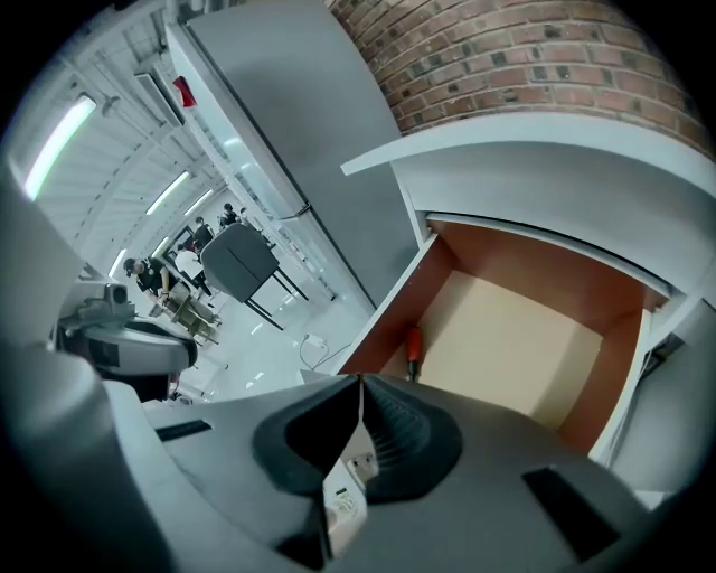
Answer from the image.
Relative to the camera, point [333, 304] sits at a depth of 124 cm.
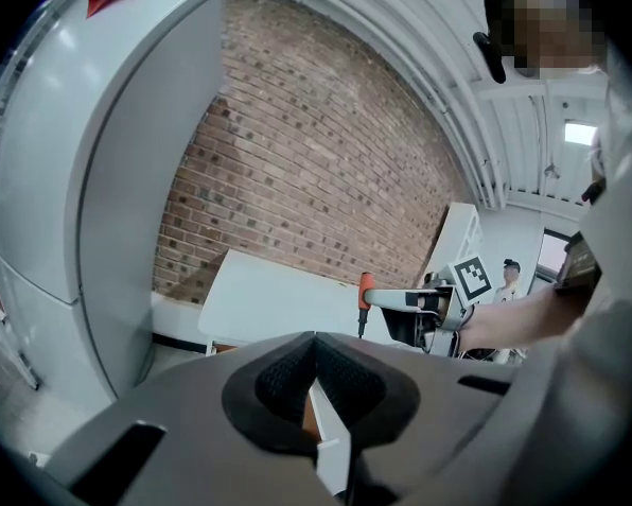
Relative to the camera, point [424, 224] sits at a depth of 139 cm.
